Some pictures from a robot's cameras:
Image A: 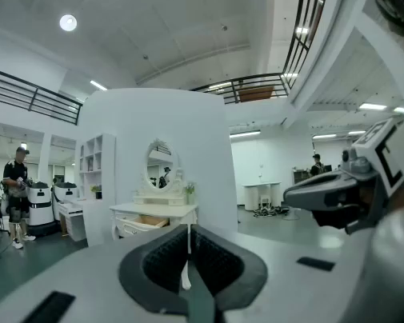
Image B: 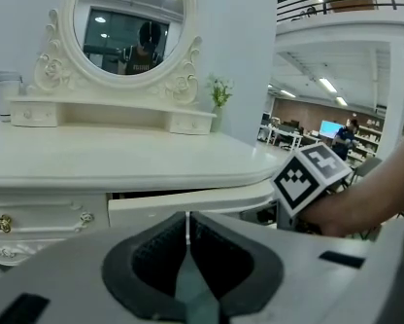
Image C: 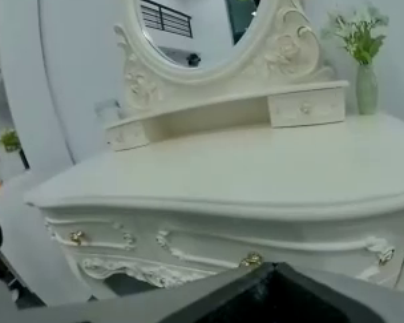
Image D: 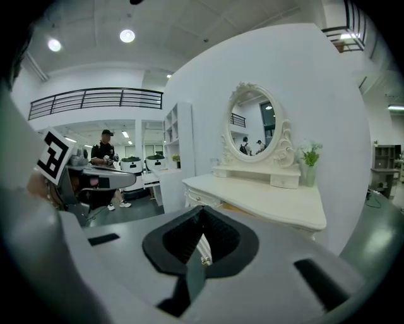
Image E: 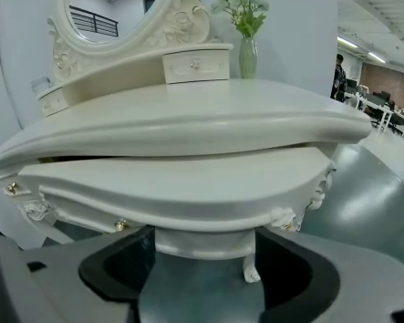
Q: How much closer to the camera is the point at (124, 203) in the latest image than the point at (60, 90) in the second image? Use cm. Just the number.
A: 24
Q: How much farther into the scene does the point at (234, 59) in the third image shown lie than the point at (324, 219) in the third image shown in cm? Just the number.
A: 37
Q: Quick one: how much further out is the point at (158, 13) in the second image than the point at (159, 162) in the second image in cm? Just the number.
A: 12
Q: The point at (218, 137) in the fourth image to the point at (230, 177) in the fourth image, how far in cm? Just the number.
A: 47
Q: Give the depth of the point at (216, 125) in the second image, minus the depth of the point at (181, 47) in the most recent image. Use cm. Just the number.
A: 40
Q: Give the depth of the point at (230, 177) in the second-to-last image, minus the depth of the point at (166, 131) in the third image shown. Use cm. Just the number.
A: 17
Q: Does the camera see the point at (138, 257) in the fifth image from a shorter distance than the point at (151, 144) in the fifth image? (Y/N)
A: Y
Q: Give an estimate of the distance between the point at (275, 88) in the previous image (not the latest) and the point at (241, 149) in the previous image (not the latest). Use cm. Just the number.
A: 58
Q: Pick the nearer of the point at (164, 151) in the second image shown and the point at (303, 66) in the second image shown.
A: point at (164, 151) in the second image shown
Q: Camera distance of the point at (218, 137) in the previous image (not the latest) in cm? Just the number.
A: 107
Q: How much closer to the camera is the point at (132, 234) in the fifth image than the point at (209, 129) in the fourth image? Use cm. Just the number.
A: 112
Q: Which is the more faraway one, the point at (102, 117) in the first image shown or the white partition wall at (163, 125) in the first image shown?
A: point at (102, 117) in the first image shown
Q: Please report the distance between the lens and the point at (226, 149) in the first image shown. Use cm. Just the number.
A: 132
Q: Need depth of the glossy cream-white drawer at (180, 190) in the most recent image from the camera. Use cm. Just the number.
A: 8
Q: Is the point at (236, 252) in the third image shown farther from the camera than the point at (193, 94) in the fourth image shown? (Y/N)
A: N
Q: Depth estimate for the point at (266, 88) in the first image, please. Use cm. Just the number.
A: 288
